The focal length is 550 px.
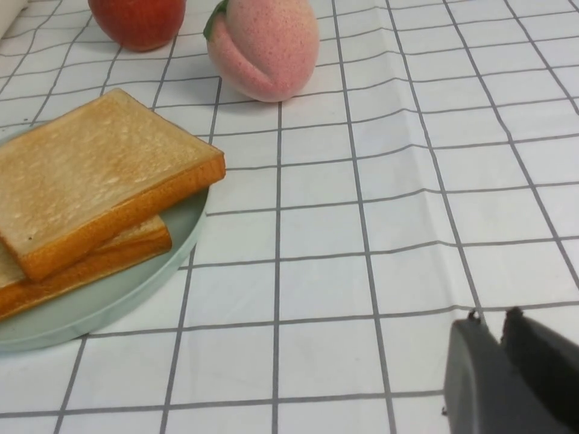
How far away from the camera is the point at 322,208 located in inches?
12.27

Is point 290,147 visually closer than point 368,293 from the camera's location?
No

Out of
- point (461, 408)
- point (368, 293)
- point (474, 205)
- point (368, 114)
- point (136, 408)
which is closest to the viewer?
point (461, 408)

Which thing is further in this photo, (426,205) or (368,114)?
(368,114)

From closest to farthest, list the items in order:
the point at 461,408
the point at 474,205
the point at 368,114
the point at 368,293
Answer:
the point at 461,408 < the point at 368,293 < the point at 474,205 < the point at 368,114

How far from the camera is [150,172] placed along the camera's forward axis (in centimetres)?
28.9

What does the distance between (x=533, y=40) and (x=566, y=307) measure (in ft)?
0.794

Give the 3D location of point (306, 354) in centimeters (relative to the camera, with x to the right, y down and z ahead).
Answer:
(0.8, 6.2, 24.5)

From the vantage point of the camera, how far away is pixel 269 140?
36.5 cm

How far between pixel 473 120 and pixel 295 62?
0.120 meters

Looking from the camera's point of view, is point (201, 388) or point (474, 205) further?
point (474, 205)

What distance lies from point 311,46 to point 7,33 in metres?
0.350

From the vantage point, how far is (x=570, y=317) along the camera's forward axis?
0.792 feet

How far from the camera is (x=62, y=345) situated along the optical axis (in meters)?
0.265

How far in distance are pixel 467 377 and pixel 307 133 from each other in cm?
28.8

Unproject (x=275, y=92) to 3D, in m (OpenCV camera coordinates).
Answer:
(-0.010, -0.085, 0.373)

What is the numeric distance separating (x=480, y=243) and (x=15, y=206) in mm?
237

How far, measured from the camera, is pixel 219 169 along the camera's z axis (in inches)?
11.81

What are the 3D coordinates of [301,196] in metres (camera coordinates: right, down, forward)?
(0.007, -0.012, 0.321)

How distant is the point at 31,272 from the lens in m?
0.250

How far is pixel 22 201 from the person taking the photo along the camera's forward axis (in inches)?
11.05

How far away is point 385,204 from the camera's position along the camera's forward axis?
306 millimetres

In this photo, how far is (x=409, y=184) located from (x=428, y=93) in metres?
0.095
